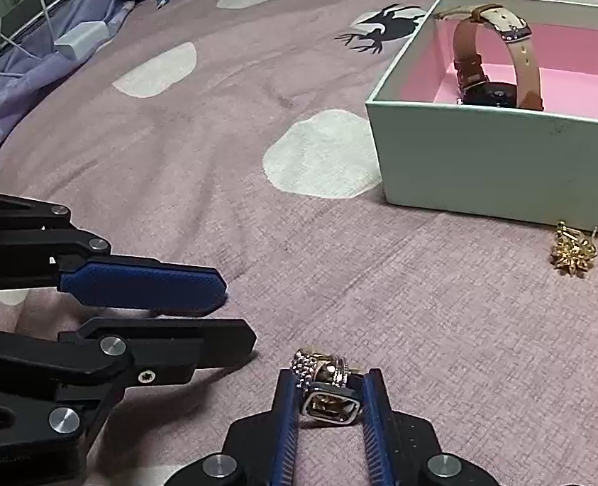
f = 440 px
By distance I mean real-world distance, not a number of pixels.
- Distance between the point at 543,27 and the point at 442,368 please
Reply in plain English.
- The distance is about 22.0 cm.
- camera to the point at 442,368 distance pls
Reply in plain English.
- That's 12.2 cm.
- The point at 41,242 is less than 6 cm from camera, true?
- No
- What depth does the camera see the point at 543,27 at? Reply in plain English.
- Around 21.2 cm.
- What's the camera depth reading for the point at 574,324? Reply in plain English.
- I'd say 11.7 cm.
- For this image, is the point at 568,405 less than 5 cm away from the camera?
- No
